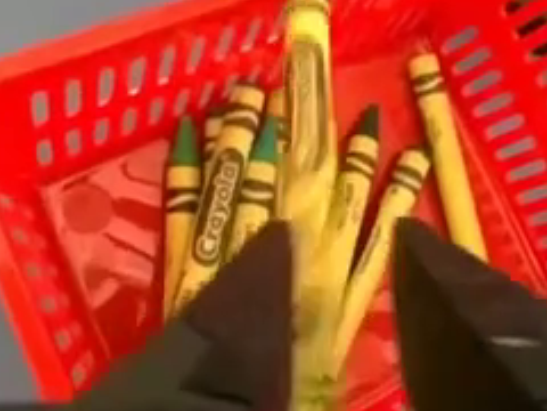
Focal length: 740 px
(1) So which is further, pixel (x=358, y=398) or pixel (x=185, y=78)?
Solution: pixel (x=358, y=398)
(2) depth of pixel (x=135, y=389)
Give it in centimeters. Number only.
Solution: 6.3
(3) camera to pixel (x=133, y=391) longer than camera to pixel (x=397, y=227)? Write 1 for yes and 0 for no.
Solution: 0
